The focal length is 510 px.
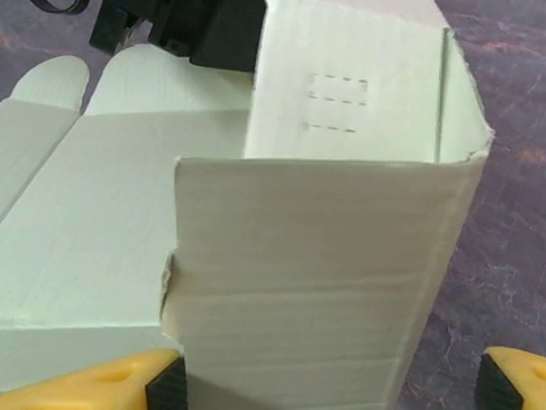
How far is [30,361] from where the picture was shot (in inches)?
6.97

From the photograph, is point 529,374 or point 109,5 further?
point 109,5

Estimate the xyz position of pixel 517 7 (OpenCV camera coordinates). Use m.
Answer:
(0.200, -0.162, 0.390)

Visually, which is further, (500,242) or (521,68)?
(521,68)

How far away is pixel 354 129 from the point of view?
88 mm

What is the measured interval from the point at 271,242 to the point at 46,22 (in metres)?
0.46

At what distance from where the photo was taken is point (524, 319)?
23.8cm

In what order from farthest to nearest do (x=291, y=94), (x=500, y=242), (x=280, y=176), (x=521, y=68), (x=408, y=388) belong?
(x=521, y=68) → (x=500, y=242) → (x=408, y=388) → (x=291, y=94) → (x=280, y=176)

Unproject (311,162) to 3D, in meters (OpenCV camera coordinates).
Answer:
(0.005, -0.006, 0.068)

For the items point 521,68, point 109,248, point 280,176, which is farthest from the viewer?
point 521,68

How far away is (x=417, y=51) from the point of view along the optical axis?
0.10 metres

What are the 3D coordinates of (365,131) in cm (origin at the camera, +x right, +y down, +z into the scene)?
(1.6, -1.3, 8.7)

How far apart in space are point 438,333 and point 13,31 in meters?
0.42

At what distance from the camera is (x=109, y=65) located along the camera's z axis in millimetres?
279

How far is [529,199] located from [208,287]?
0.25 m

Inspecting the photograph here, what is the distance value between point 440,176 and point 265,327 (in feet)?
0.12

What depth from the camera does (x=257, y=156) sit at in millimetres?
87

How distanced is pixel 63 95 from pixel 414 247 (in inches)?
9.98

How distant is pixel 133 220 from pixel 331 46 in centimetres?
13.9

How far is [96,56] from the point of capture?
0.42 m

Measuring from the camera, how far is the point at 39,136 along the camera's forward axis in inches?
10.11

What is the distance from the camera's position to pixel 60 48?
43.0 cm

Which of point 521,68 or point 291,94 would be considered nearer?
point 291,94
